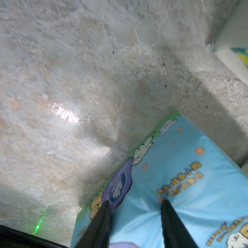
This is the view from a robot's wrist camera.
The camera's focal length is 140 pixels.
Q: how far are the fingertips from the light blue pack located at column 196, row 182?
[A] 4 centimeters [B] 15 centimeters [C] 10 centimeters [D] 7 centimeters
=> [A] 4 centimeters
